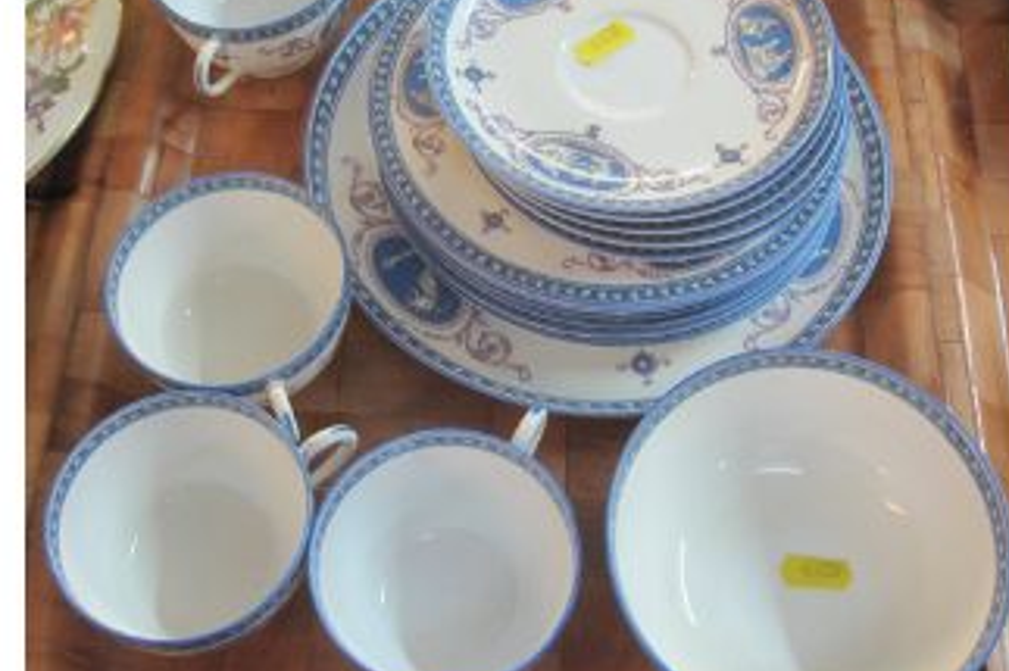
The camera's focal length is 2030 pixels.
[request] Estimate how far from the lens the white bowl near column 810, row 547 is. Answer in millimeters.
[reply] about 712 millimeters
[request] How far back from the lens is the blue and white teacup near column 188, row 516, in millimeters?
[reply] about 716 millimeters
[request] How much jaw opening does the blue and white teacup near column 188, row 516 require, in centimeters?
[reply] about 8.9 centimeters
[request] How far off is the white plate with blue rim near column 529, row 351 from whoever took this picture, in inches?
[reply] about 28.8 inches
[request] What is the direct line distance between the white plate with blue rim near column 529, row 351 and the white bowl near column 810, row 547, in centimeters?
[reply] about 12.1 centimeters
